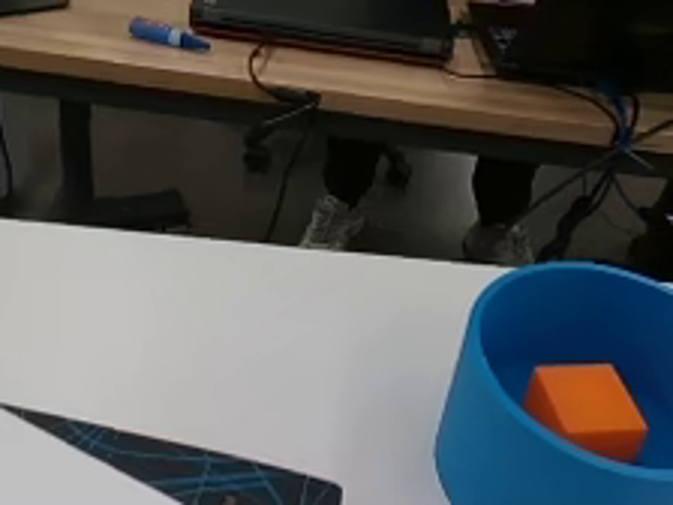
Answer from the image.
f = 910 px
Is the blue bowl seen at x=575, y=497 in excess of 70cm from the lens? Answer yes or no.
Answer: no
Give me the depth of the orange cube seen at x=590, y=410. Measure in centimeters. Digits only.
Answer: 53.2
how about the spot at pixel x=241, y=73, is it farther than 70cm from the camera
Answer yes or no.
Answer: yes
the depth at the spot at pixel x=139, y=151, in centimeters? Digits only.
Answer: 236.8
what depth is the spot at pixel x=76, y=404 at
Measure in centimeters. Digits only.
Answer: 56.4
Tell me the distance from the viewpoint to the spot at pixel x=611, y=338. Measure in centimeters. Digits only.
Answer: 59.8
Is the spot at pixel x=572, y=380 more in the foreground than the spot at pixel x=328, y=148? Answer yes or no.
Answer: yes
